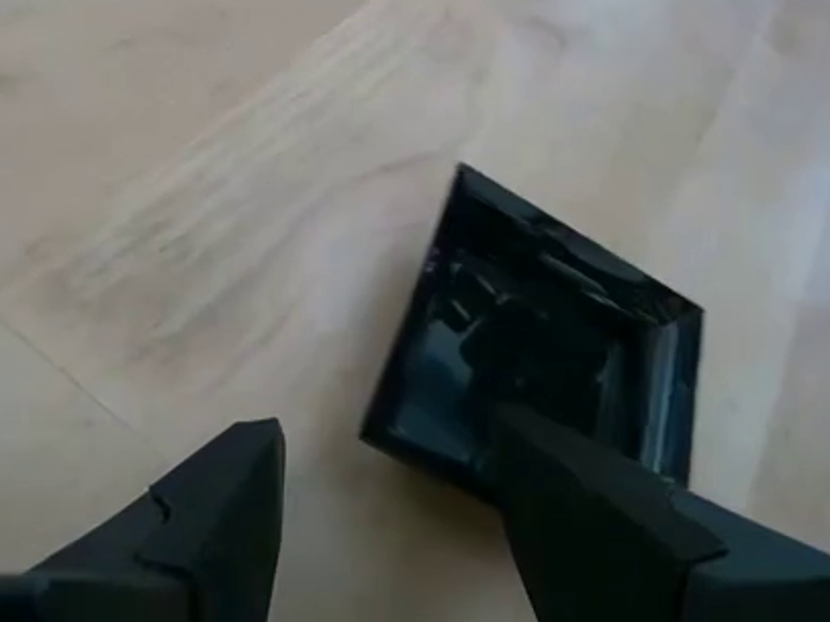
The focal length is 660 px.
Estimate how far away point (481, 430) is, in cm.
11.1
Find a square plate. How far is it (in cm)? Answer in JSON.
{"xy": [542, 342], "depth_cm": 12.1}
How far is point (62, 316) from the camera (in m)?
0.11
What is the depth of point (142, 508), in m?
0.07
